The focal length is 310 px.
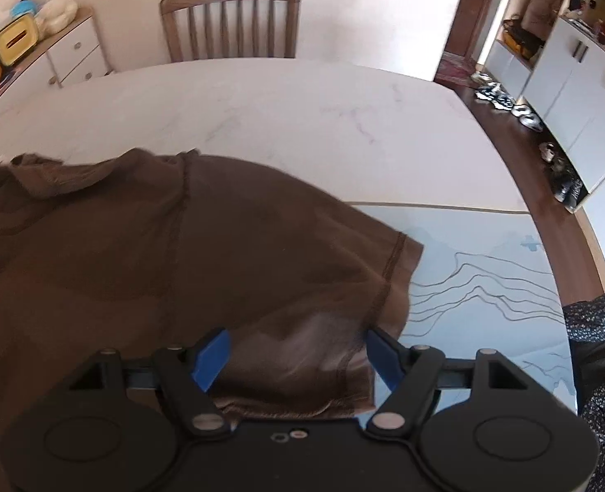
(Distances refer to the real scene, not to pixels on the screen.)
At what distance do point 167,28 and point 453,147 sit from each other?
961mm

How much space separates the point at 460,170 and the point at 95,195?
338 mm

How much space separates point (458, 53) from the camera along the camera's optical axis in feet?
7.177

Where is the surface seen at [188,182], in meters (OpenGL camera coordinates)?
(-0.083, 0.048, -0.213)

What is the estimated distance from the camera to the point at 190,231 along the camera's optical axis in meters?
0.196

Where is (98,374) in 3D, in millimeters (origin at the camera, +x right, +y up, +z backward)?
(-62, -38, -73)

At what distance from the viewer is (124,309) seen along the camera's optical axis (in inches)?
6.72

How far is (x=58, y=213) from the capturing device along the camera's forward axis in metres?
0.197

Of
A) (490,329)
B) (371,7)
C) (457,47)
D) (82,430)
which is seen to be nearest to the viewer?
(82,430)

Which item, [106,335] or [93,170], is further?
[93,170]

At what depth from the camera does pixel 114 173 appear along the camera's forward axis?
21.0cm

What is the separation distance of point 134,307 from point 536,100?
243.6cm

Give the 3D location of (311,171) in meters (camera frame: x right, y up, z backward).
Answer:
(0.007, 0.065, -0.264)

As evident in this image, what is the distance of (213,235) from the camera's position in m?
0.196

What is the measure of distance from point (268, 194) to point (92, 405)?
18.1 centimetres

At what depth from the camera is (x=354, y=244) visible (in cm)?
20.0

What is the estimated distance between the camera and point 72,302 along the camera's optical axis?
167mm

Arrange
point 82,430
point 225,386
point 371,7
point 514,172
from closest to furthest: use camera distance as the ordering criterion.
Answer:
point 82,430
point 225,386
point 371,7
point 514,172

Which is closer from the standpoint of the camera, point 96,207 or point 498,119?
point 96,207

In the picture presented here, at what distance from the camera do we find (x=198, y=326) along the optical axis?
0.162 metres

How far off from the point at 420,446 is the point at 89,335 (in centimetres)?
19.6

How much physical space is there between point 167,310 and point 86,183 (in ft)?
0.439

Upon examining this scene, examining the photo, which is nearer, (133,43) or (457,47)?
(133,43)
